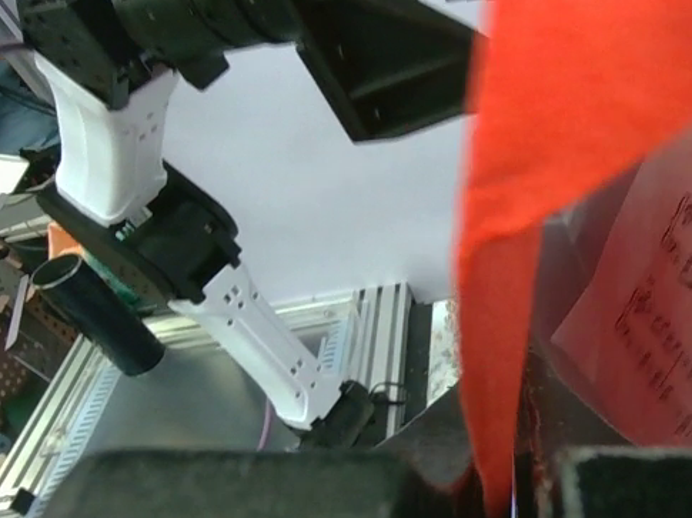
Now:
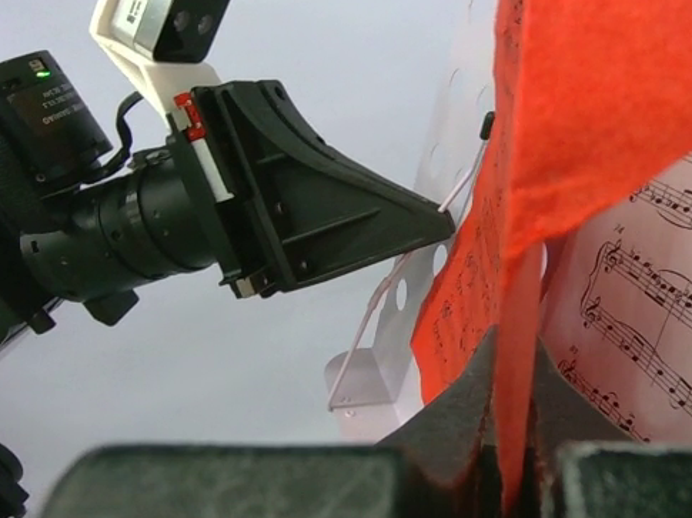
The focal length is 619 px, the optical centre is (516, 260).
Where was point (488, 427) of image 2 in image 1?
on the gripper
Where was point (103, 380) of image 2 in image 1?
[282, 161]
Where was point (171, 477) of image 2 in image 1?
on the gripper
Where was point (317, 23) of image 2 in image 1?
out of view
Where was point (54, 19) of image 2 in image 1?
out of view
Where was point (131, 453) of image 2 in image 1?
on the gripper
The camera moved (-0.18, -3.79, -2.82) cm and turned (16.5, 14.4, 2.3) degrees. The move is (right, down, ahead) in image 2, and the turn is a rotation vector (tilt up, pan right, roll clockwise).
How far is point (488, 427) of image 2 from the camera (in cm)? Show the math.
In image 1: it moves with the camera, so can't triangulate
Depth by eye: about 8.6 cm
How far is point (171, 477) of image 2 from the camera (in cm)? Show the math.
In image 1: it moves with the camera, so can't triangulate
Depth by eye: about 3.3 cm
